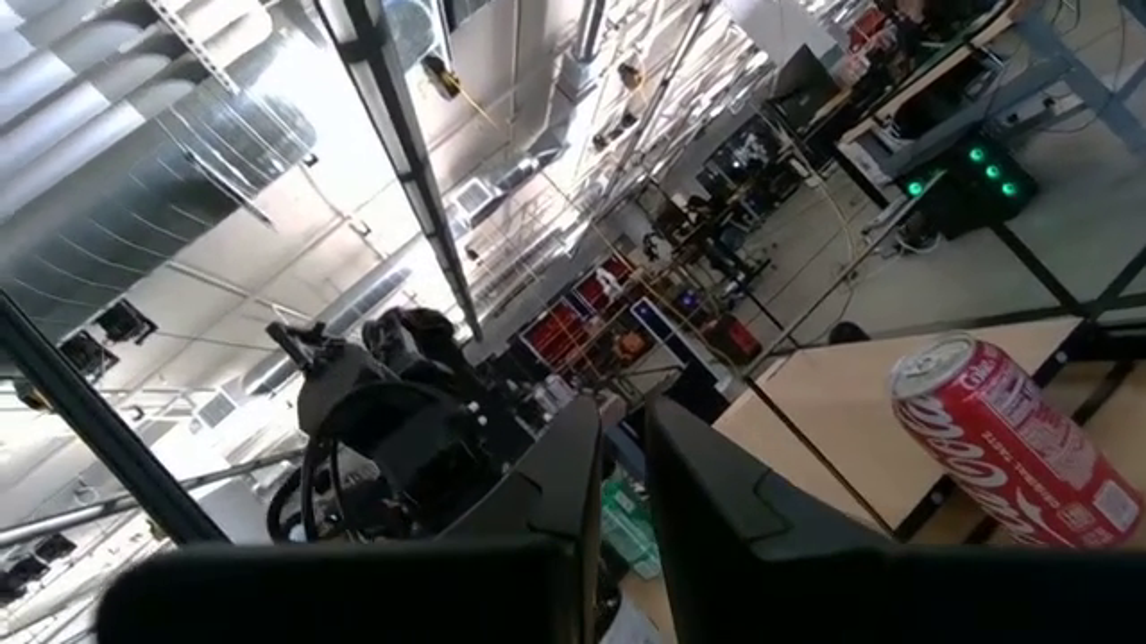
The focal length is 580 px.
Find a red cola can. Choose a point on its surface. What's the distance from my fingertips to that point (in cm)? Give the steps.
Where the fingertips would meet: pixel (628, 419), depth ≈ 10.9 cm
Red cola can: pixel (1012, 448), depth ≈ 29.2 cm
Ahead = object depth − fingertip depth = 29.2 − 10.9 = 18.3 cm
Right of the fingertips ≈ 21.3 cm
Down from the fingertips ≈ 4.6 cm
Total distance = √(ahead² + right² + down²) = √(18.3² + 21.3² + 4.6²) = 28.5 cm
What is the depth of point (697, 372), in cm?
363.0
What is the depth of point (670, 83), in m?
4.423
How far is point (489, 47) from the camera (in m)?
3.747
